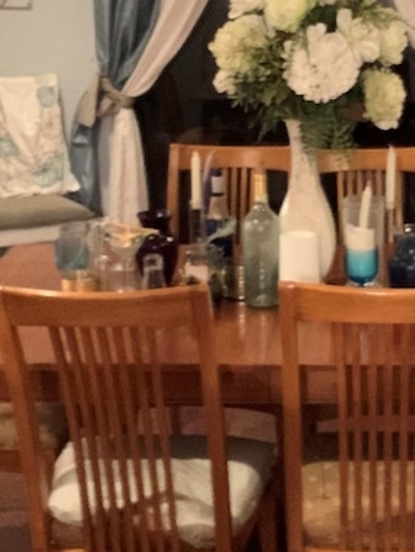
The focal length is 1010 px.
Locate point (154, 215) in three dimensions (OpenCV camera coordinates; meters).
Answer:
(-0.13, -0.15, 2.50)

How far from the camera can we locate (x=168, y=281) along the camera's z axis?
241 cm

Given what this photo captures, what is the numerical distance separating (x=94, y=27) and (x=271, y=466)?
2653mm

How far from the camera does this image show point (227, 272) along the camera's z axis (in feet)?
7.66

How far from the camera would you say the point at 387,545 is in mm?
1982

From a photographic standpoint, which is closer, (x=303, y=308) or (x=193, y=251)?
(x=303, y=308)

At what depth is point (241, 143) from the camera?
4.42 meters

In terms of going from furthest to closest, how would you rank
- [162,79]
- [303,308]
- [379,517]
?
[162,79]
[379,517]
[303,308]

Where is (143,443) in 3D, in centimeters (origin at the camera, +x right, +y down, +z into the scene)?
(-13, 34, 211)

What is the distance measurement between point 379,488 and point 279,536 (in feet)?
1.82

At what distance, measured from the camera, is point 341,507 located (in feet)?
6.43

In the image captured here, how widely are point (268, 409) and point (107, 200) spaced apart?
8.19 feet

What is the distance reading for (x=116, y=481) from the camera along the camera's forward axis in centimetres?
206

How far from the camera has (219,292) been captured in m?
2.32

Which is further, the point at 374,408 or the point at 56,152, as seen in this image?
the point at 56,152

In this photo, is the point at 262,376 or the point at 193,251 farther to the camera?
the point at 193,251

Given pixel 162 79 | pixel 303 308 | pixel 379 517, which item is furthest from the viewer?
pixel 162 79

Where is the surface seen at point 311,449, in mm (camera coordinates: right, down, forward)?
(233, 383, 2251)

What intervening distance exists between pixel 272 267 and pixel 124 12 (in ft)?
7.57

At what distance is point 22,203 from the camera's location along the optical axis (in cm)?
426

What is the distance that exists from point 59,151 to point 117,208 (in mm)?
348

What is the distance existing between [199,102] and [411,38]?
96 centimetres

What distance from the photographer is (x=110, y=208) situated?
450cm
